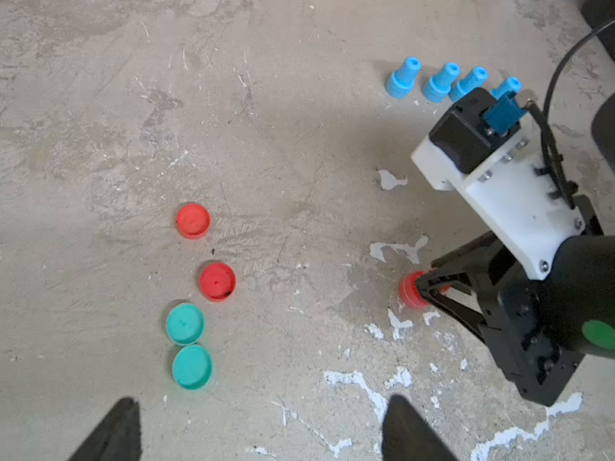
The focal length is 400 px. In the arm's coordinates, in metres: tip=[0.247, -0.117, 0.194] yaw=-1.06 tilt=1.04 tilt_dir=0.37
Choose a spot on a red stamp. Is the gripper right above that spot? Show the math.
Red stamp: pixel (411, 288)
Going straight down, the gripper lands at: (198, 443)
Gap right in the picture ≈ 0.157 m
Gap up in the picture ≈ 0.098 m
Picture right, in the arm's axes = (cos(yaw), sin(yaw)) = (cos(-1.06), sin(-1.06)) = (0.489, -0.872)
Picture up, in the arm's axes = (-sin(yaw), cos(yaw)) = (0.872, 0.489)
Move = gap right * picture right + gap up * picture up = 0.157 * (0.489, -0.872) + 0.098 * (0.872, 0.489) = (0.162, -0.089) m
Goal = tip + move = (0.247, -0.117) + (0.162, -0.089) = (0.409, -0.206) m
Length of the move = sqrt(0.162^2 + (-0.089)^2) = 0.185 m
Lined up (within 0.02 m)? 0.185 >= 0.02, so no
